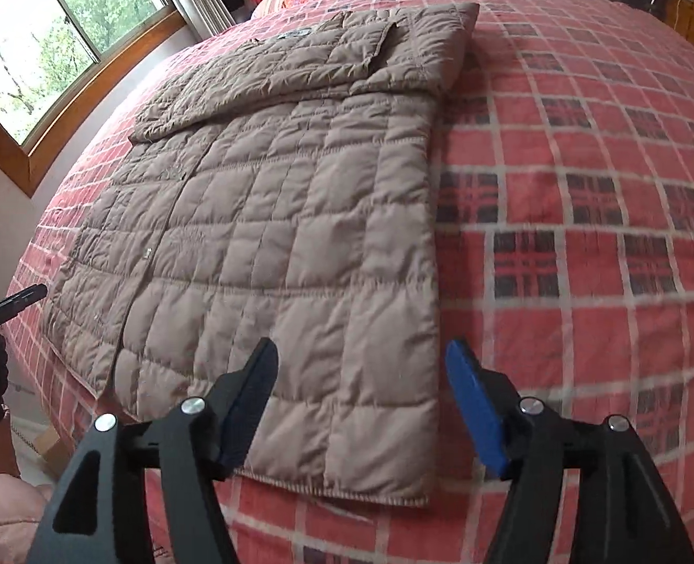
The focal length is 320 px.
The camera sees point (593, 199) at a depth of 17.1 centimetres.
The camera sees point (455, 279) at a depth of 19.0 centimetres.
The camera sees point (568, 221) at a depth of 17.5 centimetres.
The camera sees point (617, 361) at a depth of 13.2 centimetres.
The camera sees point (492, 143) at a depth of 21.7 centimetres.
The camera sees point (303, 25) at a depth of 43.3 centimetres.
